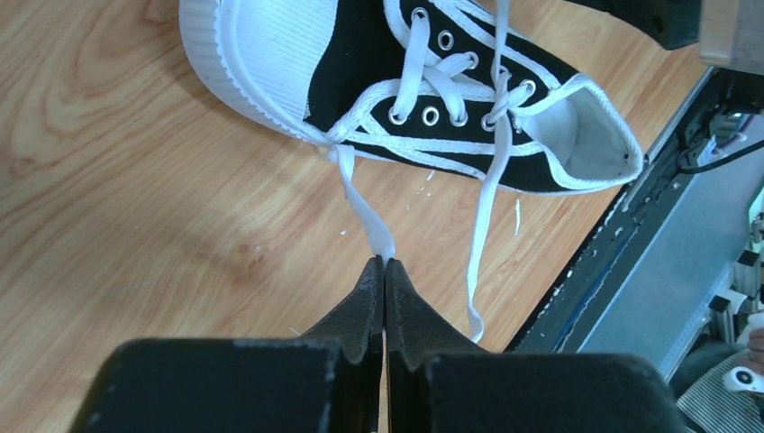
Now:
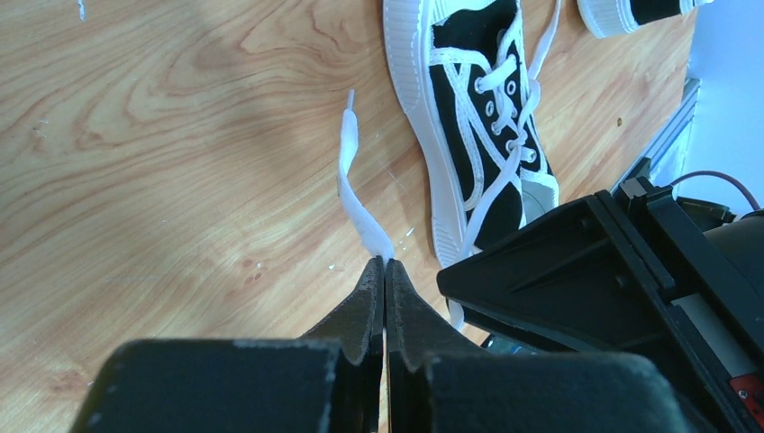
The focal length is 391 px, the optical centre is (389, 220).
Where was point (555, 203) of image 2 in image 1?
[601, 103]
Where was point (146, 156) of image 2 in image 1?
[90, 167]
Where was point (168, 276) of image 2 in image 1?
[164, 278]
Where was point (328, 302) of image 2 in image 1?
[351, 269]
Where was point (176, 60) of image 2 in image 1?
[78, 56]
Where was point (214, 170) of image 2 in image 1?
[171, 163]
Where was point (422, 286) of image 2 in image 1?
[463, 230]
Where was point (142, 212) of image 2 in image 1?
[111, 223]
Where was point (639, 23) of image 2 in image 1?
out of view
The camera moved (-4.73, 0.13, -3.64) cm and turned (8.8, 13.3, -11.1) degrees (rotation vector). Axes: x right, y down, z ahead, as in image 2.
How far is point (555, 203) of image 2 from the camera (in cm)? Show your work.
In image 1: (601, 103)
Lens distortion: small
Corrected for the turn = (601, 103) rotated by (-8.8, -13.3, 11.1) degrees = (502, 203)
Disparity in x = 502 - 555 = -53 px
Pixels from centre = 502 - 389 = 113 px
Depth = (focal length * move right - pixels from centre * move ahead) / disparity = (391 * (-4.73) - 113 * (-3.64)) / (-53) = (-1849.43 - (-411.32)) / (-53) = -1438.11 / (-53) = 27.1 cm
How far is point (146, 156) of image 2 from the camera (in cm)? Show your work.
In image 1: (90, 167)
Lens distortion: small
Corrected for the turn = (90, 167) rotated by (-8.8, -13.3, 11.1) degrees = (-62, 143)
Disparity in x = -62 - 146 = -208 px
Pixels from centre = -62 - 389 = -451 px
Depth = (focal length * move right - pixels from centre * move ahead) / disparity = (391 * (-4.73) - (-451) * (-3.64)) / (-208) = (-1849.43 - 1641.64) / (-208) = -3491.07 / (-208) = 16.8 cm
